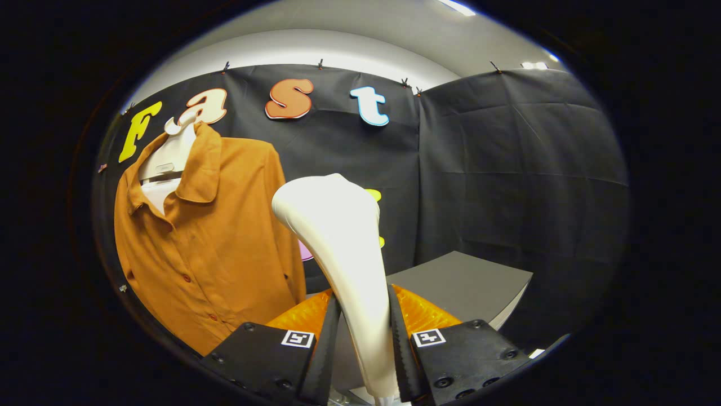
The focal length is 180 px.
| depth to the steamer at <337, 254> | 11.0 cm |
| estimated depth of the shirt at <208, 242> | 18.9 cm |
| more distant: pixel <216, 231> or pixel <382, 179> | pixel <382, 179> |
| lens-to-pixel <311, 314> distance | 9.0 cm |
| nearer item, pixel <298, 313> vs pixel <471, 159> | pixel <298, 313> |
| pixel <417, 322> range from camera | 8.0 cm |
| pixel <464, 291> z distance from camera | 34.4 cm |
